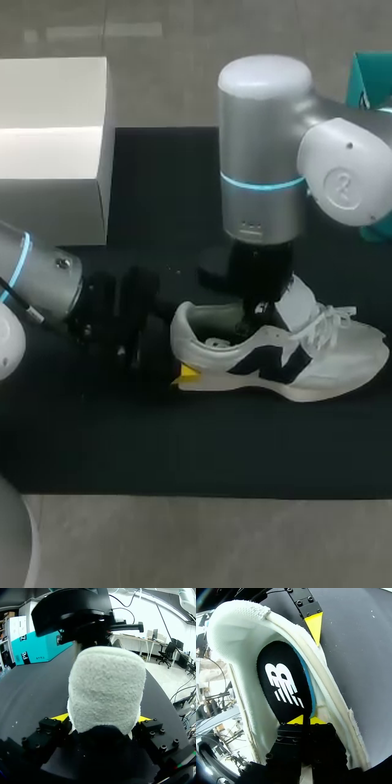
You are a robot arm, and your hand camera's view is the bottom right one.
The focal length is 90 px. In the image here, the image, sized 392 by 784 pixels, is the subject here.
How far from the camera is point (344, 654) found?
99mm

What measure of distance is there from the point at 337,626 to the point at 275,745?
16.7 centimetres

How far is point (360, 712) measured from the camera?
100mm

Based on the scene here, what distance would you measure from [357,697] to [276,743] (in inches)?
4.69

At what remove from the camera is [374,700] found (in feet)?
0.292

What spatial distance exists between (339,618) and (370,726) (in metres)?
0.191

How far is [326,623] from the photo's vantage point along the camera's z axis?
3.90 inches

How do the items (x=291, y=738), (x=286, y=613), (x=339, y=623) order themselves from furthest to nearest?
(x=286, y=613)
(x=339, y=623)
(x=291, y=738)

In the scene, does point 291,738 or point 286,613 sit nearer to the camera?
point 291,738

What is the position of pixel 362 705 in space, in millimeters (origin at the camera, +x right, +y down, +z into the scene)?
(102, 31, 98)

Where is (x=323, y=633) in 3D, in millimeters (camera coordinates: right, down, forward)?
(41, -76, 104)

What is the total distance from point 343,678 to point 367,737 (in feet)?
0.433

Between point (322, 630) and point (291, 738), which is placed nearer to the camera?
point (291, 738)

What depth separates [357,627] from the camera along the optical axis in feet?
0.270

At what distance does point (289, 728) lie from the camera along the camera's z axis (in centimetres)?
8.1

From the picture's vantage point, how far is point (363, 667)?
0.297 feet

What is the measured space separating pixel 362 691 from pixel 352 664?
0.043 m

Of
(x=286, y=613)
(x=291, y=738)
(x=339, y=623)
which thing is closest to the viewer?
(x=291, y=738)

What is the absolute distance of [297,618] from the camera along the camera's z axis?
11.3cm

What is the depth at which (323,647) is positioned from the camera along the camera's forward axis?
0.108 meters

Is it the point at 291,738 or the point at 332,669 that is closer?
the point at 291,738

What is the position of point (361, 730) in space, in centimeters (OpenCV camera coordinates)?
(11.3, 8.0, 10.1)

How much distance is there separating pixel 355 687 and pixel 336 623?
0.334 ft
